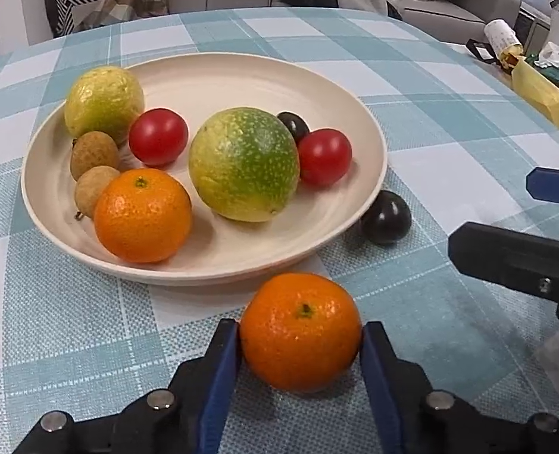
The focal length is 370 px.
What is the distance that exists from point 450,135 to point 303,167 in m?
0.15

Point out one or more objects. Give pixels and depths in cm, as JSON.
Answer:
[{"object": "plate", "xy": [358, 124], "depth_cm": 20.9}, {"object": "loose mandarin", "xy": [302, 332], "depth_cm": 10.5}]

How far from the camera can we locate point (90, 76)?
171mm

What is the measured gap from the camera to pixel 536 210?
0.21 m

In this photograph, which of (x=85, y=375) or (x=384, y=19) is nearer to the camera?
(x=85, y=375)

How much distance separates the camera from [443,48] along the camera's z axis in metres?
0.42

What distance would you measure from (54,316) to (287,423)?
4.14 inches

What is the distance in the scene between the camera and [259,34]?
36.4 centimetres

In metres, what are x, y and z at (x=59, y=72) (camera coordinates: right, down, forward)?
(-0.217, -0.151, 0.288)

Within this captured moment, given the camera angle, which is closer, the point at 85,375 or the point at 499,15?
the point at 85,375

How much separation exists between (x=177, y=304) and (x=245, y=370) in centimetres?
3.9

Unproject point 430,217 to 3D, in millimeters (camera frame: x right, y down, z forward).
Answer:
(83, -6, 191)

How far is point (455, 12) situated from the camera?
1.15 metres

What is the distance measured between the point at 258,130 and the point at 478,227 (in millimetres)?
90

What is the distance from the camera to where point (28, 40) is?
2.679ft

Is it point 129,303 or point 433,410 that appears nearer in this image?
point 433,410

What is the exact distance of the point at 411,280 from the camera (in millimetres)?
161

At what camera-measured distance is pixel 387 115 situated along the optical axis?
26.4 cm
